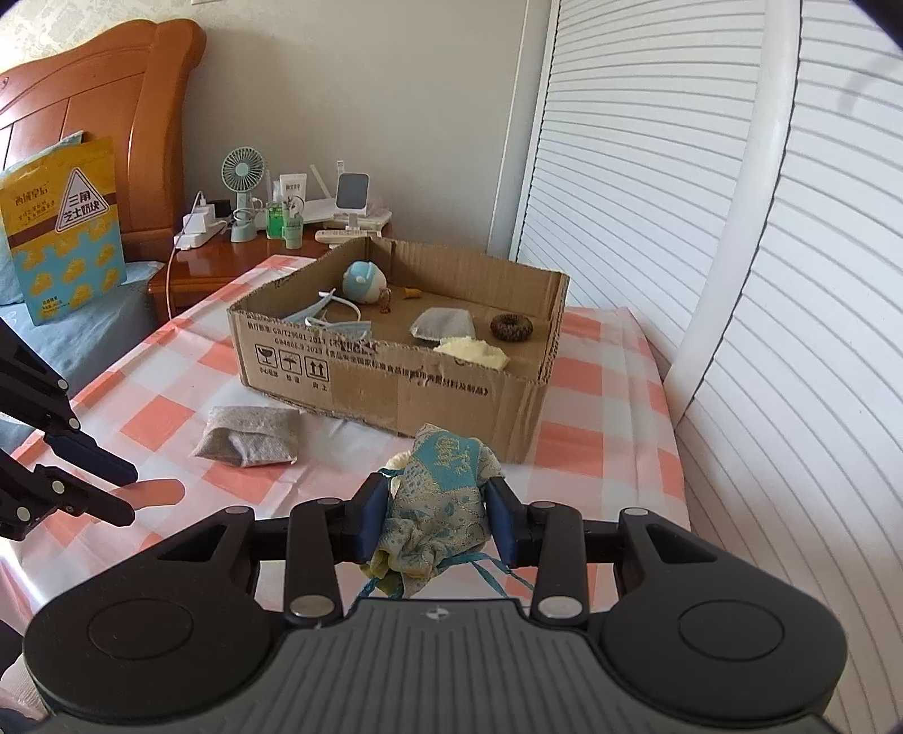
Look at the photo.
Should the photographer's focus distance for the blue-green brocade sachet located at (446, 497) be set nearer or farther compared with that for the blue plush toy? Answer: nearer
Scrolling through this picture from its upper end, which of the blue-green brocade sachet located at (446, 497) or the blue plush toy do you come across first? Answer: the blue plush toy
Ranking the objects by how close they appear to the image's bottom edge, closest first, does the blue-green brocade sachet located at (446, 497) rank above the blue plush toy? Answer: yes
